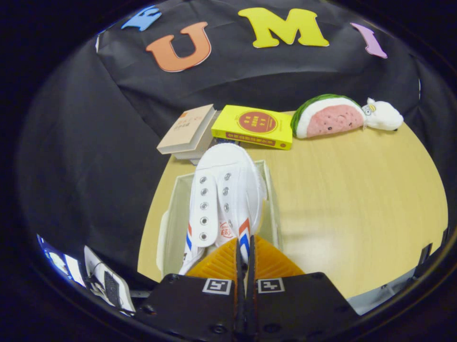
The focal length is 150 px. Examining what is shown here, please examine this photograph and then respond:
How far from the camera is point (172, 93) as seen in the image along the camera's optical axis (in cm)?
66.6

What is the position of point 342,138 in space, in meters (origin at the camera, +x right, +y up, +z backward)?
(0.396, 0.137, -0.420)

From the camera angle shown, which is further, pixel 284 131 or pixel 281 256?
pixel 284 131

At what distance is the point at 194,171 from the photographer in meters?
0.566

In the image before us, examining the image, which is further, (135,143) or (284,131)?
(135,143)

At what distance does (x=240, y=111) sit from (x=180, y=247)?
1.754 feet

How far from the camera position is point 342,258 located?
0.213 m

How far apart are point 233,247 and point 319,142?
19.18 inches

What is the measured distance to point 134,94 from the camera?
643mm

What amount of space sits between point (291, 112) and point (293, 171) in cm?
37.6

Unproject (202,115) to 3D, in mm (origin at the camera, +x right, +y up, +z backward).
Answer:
(-110, 259, -581)

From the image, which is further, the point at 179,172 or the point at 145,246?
the point at 179,172

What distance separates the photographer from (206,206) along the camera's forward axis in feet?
0.499

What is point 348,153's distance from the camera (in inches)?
14.89

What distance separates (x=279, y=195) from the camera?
393 millimetres

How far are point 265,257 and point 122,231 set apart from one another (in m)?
0.959

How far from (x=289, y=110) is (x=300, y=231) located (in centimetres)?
63.6

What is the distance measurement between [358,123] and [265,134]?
13.92 inches

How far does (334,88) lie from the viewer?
494 millimetres

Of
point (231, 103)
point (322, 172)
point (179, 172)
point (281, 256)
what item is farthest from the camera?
point (231, 103)

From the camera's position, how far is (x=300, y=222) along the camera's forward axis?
0.321 m

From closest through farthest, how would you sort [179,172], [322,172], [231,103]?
[322,172]
[179,172]
[231,103]

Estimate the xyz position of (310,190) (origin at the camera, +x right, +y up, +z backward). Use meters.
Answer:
(0.217, -0.060, -0.364)
